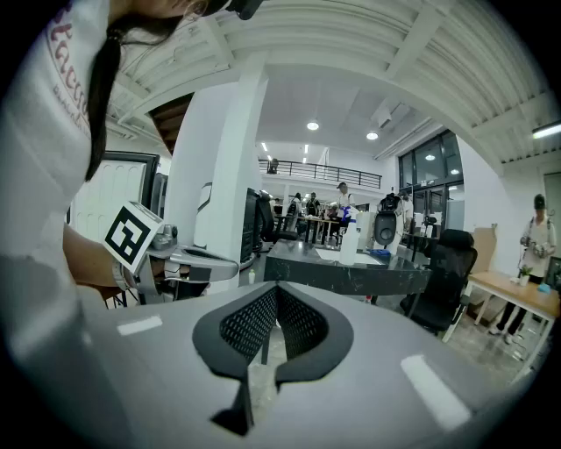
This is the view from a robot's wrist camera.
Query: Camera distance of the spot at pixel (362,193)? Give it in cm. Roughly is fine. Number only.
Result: 514
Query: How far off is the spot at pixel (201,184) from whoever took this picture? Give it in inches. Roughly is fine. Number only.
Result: 43
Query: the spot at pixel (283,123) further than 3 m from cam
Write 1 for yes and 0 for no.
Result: 1
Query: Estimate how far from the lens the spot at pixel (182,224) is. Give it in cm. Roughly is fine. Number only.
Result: 114
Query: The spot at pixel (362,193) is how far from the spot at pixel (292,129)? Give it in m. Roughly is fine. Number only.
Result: 4.08
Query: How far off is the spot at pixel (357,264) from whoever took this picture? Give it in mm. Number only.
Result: 602
